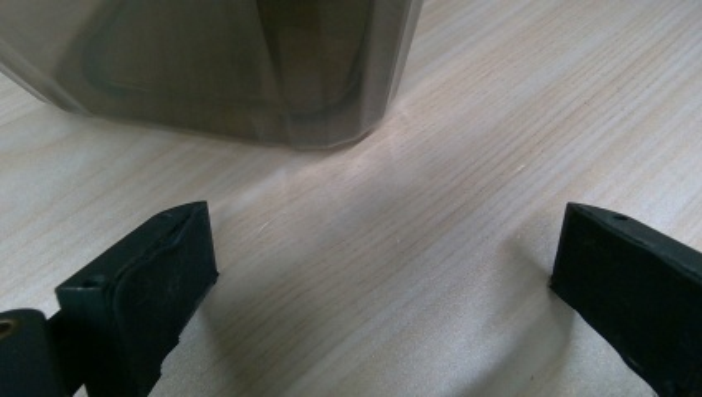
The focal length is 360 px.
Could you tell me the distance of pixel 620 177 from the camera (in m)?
0.110

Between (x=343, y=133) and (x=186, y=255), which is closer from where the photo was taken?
(x=186, y=255)

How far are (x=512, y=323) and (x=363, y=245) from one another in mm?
44

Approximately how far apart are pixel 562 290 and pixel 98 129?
5.90 inches

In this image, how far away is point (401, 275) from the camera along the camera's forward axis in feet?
0.321

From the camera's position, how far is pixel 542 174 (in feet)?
0.365

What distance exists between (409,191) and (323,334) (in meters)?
0.048

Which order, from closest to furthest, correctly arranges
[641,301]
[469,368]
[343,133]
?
1. [641,301]
2. [469,368]
3. [343,133]

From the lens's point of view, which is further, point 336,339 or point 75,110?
point 75,110

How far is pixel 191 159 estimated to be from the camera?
0.115 metres

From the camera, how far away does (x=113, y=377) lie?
0.190 ft

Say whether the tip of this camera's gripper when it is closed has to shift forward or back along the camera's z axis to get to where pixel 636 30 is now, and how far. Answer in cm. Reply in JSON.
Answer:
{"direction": "forward", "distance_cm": 2.7}

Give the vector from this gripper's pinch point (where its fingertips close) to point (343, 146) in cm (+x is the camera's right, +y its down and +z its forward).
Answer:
(-1.3, -2.3, 0.4)

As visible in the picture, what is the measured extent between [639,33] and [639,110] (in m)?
0.040

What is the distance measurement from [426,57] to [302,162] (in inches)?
2.51

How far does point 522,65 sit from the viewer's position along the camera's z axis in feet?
0.432

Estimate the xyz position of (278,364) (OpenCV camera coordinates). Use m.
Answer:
(-0.017, 0.041, 0.088)

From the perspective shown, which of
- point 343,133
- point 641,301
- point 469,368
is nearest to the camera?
point 641,301

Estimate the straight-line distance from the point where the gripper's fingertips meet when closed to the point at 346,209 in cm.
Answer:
1.3

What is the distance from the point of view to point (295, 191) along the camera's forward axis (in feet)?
0.359

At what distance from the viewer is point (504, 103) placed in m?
0.124

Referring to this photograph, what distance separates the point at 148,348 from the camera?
0.063m

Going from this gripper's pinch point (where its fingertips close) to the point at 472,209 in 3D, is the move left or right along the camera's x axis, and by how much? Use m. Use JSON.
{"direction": "right", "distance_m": 0.026}

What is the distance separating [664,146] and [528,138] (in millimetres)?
44

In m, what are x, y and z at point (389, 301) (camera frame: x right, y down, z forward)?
(0.011, 0.028, 0.095)

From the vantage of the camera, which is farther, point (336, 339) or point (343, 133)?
point (343, 133)

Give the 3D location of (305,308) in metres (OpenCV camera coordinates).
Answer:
(-0.011, 0.029, 0.094)
